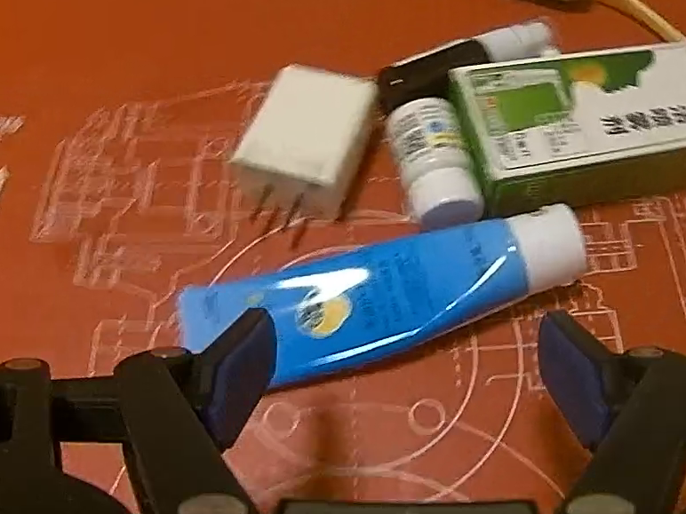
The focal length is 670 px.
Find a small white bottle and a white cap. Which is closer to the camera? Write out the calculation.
Small white bottle: at (434, 155), depth ≈ 23.7 cm
White cap: at (554, 247), depth ≈ 21.4 cm
Depths: 21.4 < 23.7
Closer to the camera: white cap
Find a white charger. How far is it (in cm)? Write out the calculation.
Position in the image: (304, 138)
Endpoints: (275, 208), (335, 72)
Span in the image = √((335 − 275)² + (208 − 72)²) = 149 px
Physical span ≈ 5.8 cm
Depth = focal length × physical span ÷ span in the image = 670 × 5.8 ÷ 149 = 26.1 cm
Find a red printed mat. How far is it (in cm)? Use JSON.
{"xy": [25, 59], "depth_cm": 30.5}
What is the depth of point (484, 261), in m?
0.21
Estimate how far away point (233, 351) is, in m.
0.11
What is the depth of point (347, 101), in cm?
25.3
